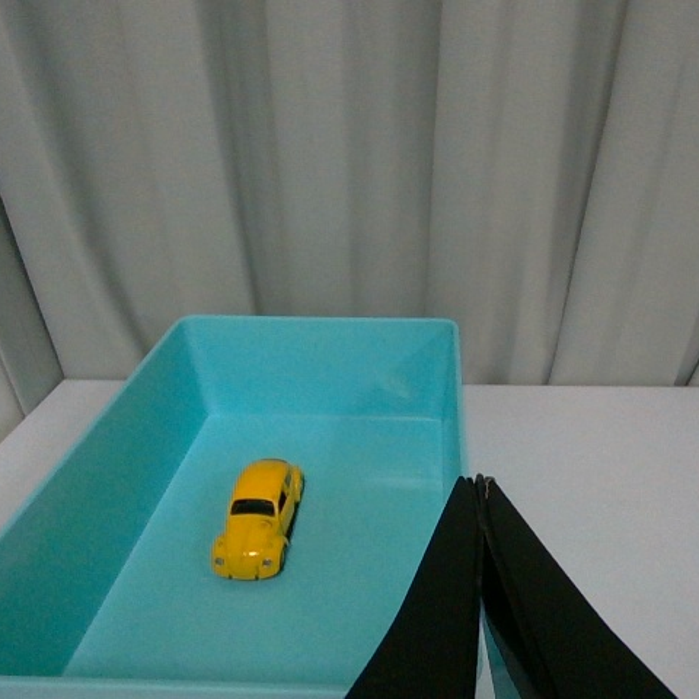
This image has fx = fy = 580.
Determine whether the yellow beetle toy is wider than 0.03 metres.
A: Yes
B: No
Answer: A
